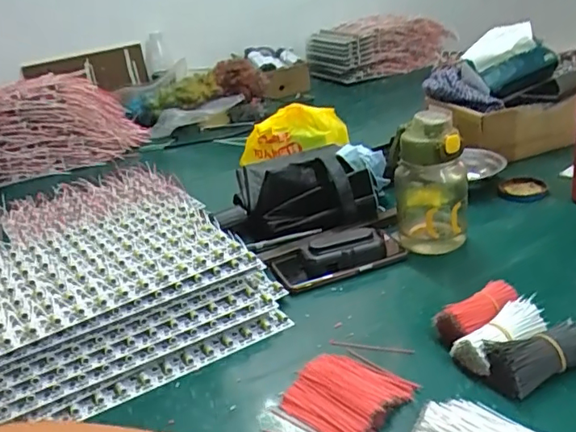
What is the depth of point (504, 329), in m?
0.488
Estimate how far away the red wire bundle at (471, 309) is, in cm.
54.1
